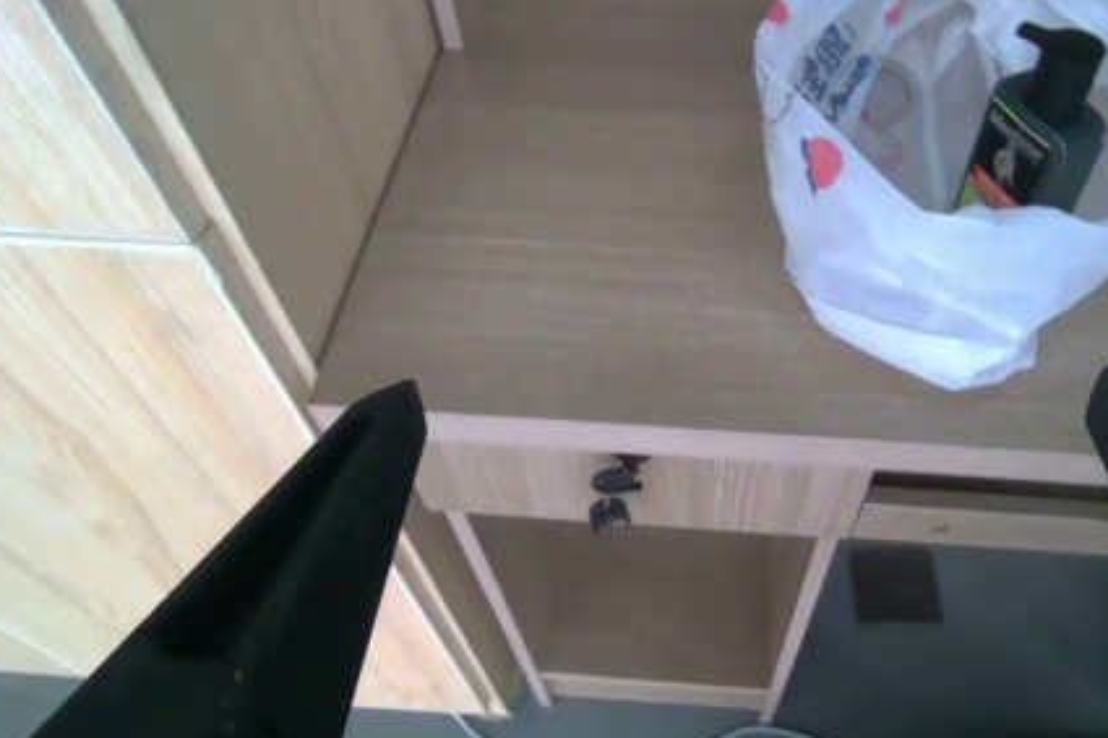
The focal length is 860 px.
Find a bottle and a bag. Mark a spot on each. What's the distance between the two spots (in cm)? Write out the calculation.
Bottle: at (1041, 139), depth ≈ 45.3 cm
Bag: at (937, 285), depth ≈ 43.4 cm
Offset in the image plane ≈ 10.2 cm
Depth offset = 45.3 - 43.4 = 1.9 cm
Straight-line distance = √(offset in the image plane² + depth offset²) = √(10.2² + 1.9²) = 10.4 cm
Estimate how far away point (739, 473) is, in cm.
51.8
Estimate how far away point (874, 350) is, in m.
0.468
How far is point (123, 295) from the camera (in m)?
0.401
